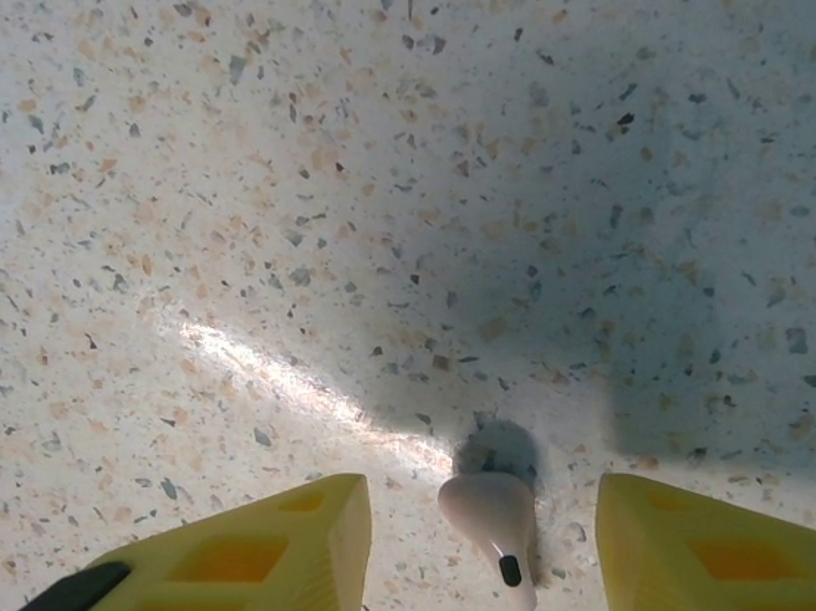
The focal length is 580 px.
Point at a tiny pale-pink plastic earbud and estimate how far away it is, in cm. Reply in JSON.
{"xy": [491, 507], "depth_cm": 9.8}
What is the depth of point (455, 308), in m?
0.099
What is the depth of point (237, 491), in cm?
11.7
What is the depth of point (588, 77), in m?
0.086
